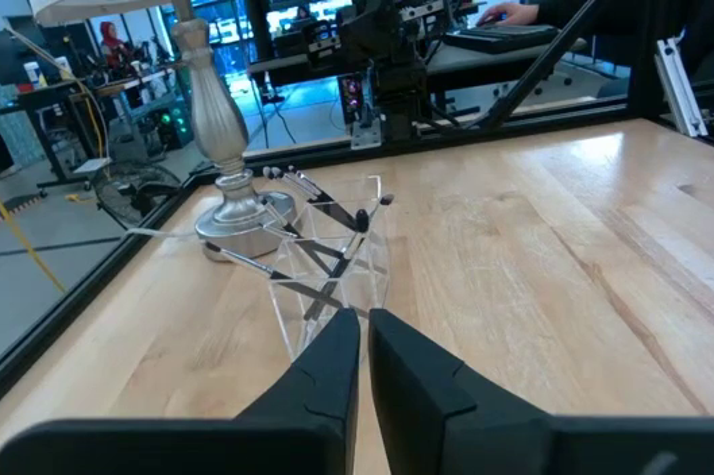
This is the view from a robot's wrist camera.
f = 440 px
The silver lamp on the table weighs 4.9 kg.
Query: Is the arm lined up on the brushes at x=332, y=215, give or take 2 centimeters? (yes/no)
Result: no
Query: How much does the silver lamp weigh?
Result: The silver lamp weighs 4.9 kg.
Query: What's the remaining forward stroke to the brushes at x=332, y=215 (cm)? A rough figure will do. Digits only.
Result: 28
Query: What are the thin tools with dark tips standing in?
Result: A clear plastic container
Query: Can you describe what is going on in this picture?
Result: A dark two-fingered gripper is over a light wooden tabletop, close to a clear container of thin tools and a silver lamp. Behind the table is a busy indoor workspace with desks, equipment and cables. Part of a person can be seen at a desk in the background.
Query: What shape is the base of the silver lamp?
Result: The lamp's base is round.
